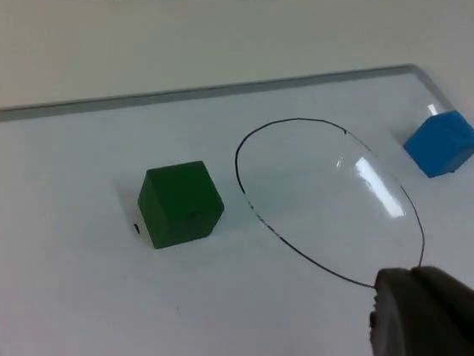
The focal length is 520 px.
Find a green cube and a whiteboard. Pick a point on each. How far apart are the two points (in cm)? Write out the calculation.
Green cube: pixel (179, 203), depth ≈ 39.9 cm
Whiteboard: pixel (74, 284), depth ≈ 39.3 cm
Gap across the image ≈ 9.9 cm
Depth gap = 39.9 - 39.3 = 0.6 cm
Straight-line distance = sqrt(gap across the image^2 + depth gap^2) = sqrt(9.9^2 + 0.6^2) = 9.9 cm
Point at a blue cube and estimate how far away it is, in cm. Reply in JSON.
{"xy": [441, 145], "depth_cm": 56.2}
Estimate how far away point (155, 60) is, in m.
0.58
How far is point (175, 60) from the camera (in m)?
0.59
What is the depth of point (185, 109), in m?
0.54
